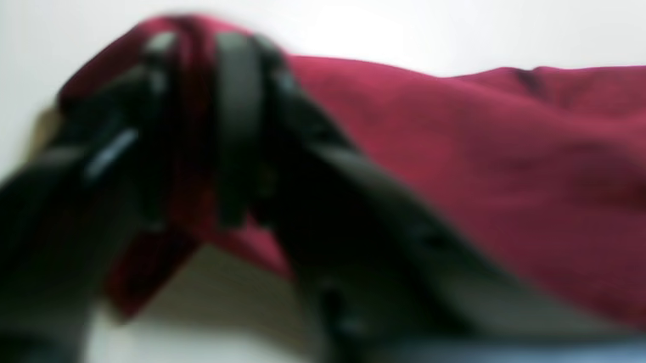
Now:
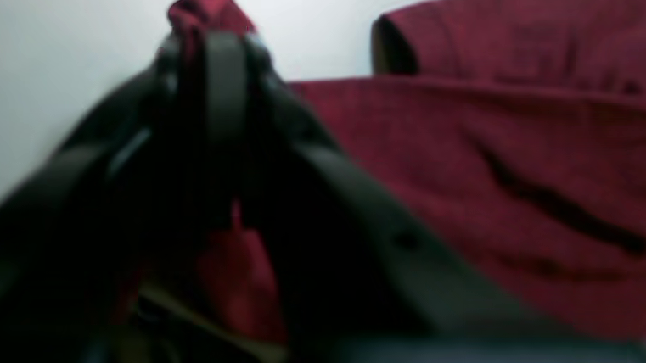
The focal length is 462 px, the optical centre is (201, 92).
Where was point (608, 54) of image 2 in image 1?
out of view
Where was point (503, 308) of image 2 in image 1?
on the gripper
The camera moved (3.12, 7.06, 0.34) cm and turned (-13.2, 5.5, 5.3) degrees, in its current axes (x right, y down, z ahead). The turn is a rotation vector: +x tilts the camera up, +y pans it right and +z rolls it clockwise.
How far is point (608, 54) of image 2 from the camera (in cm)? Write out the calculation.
In image 1: out of view, so can't triangulate
Depth by eye: about 19.2 cm
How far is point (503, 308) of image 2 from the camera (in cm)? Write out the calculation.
In image 1: it moves with the camera, so can't triangulate
Depth by eye: about 5.3 cm
